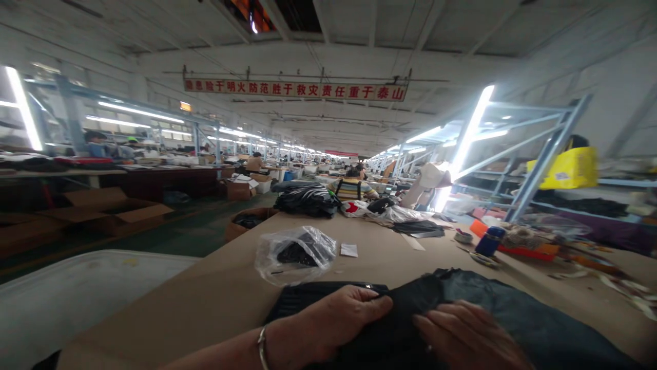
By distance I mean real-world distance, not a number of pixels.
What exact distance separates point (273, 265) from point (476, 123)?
5.438 ft

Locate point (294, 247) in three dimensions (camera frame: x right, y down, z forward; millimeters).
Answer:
(-154, 343, 696)

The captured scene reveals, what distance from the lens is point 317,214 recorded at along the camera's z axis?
105.5 cm

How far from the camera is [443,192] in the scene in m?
1.256

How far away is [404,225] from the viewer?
42.78 inches

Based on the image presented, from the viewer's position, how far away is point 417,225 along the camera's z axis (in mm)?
1127

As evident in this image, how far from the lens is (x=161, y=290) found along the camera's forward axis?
49.8 cm

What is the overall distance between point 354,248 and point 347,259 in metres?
0.098

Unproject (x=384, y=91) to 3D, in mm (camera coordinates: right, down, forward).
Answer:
(1957, -4565, 5802)

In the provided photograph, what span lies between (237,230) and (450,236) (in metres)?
1.403

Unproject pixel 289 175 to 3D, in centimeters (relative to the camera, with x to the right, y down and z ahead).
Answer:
(-187.0, -72.9, 743.1)

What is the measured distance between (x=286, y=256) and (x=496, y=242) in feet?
3.464

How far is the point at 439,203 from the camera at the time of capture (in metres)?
1.321

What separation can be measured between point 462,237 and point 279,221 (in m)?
1.086

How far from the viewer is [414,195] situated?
1.344 meters

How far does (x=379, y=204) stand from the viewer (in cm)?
117.2

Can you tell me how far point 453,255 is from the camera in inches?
31.13
